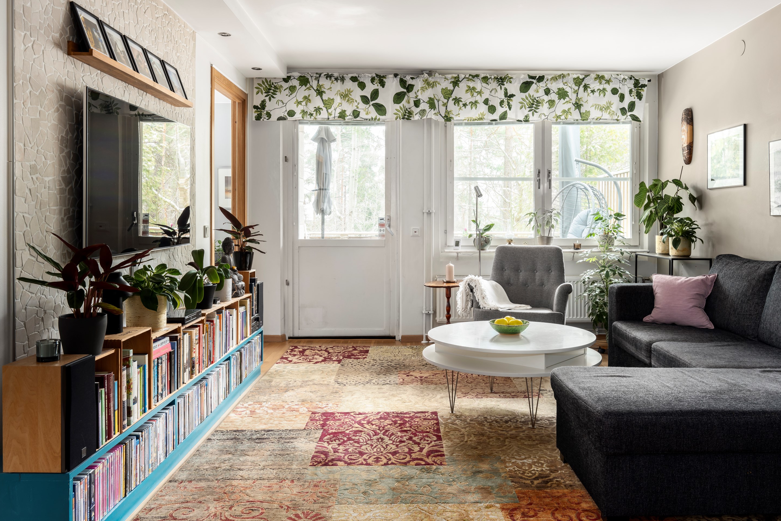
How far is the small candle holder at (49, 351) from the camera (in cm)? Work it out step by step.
Edges: (36, 349), (60, 349)
Actual span: about 8.1 cm
Apparent span = 60 - 36 = 24 px
Focal length: about 630 px
Depth = focal length * actual span / apparent span = 630 * 8.1 / 24 = 212.6 cm
